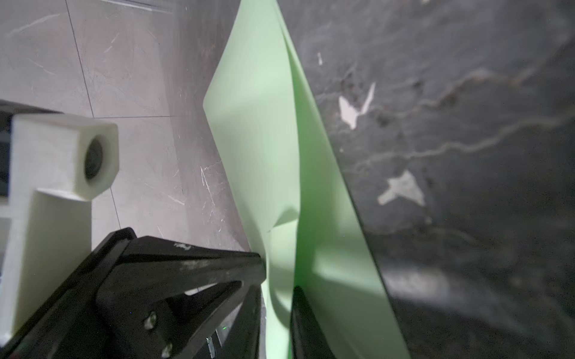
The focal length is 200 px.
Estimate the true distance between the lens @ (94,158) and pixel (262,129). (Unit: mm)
about 79 millimetres

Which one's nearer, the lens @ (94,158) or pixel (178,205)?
the lens @ (94,158)

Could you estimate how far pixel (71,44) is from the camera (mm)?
about 489 millimetres

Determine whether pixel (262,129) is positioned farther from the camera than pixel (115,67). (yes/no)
no

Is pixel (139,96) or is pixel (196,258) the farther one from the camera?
pixel (139,96)

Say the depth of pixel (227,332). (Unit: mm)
about 348 millimetres

